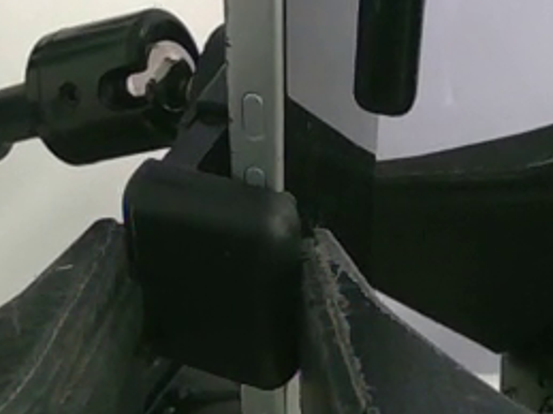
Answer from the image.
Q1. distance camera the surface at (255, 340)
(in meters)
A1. around 0.136 meters

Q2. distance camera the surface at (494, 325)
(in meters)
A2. around 0.246 meters

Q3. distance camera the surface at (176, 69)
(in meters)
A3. around 0.181 meters

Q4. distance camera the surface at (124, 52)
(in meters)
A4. around 0.178 meters

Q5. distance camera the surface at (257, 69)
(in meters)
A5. around 0.128 meters

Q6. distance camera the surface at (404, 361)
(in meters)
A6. around 0.090 meters

